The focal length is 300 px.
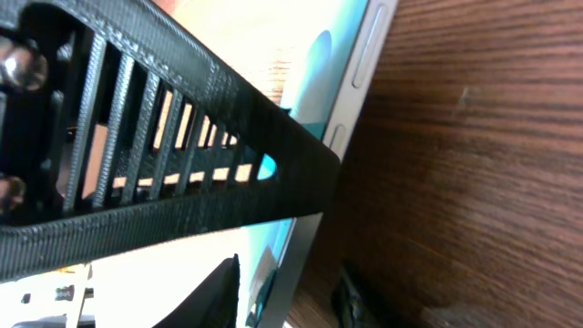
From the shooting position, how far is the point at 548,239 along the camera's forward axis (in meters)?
0.062

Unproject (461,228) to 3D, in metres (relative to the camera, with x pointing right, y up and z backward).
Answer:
(0.045, -0.017, -0.076)

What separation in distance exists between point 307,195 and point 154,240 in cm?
3.5

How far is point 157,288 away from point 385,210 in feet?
0.794

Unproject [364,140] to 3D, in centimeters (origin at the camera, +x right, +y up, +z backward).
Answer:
(2.7, 0.8, -10.5)

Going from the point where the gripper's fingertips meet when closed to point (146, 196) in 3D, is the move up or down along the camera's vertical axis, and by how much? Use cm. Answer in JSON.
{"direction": "up", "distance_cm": 2.8}

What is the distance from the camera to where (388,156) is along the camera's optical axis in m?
0.097

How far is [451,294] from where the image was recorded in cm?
7.5

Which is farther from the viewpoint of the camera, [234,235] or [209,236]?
[209,236]

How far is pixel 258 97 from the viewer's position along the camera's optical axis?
6.1 centimetres

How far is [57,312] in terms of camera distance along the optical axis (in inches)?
72.60

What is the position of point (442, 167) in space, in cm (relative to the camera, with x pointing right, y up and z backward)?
(4.3, -0.1, -8.2)

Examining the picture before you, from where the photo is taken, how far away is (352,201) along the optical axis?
0.347 feet

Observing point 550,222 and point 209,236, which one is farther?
point 209,236

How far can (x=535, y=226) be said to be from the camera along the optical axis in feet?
0.211

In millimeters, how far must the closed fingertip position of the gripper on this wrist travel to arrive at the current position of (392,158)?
49

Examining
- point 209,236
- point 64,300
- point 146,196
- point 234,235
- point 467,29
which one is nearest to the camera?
point 146,196

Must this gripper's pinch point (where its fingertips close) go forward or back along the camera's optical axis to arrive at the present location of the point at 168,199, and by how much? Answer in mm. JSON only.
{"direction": "back", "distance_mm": 35}

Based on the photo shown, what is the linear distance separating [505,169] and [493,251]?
20 millimetres

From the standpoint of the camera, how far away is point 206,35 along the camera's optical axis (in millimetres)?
270

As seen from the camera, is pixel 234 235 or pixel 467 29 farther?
pixel 234 235

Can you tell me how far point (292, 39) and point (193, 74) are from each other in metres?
0.111

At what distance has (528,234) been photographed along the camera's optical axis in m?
0.065

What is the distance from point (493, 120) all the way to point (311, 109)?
50 millimetres

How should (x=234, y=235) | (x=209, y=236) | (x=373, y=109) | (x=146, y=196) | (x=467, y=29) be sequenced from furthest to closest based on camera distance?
(x=209, y=236) > (x=234, y=235) > (x=373, y=109) > (x=467, y=29) > (x=146, y=196)

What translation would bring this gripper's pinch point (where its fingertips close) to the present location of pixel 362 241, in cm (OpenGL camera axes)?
(2.5, 0.8, -0.5)

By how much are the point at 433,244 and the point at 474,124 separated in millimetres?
34
